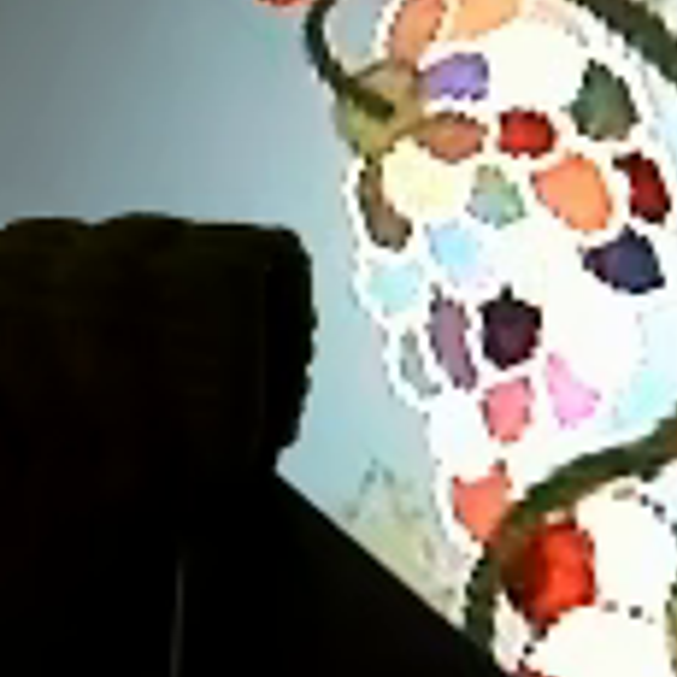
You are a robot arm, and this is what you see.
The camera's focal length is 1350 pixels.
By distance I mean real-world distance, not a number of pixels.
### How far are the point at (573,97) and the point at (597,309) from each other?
0.043 meters

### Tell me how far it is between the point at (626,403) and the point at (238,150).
0.106 meters

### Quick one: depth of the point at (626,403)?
0.268 meters

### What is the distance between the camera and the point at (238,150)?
0.313 meters

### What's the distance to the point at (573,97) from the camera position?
0.275 meters

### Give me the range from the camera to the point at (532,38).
0.279 meters

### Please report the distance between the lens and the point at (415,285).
0.290 meters

